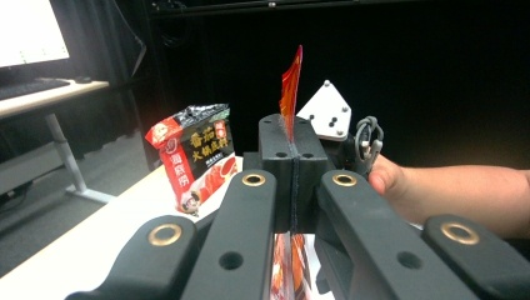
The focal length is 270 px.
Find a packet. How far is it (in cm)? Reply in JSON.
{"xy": [190, 136], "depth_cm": 44.9}
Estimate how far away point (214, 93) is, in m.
1.39
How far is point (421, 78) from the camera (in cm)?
86.1
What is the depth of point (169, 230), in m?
0.06
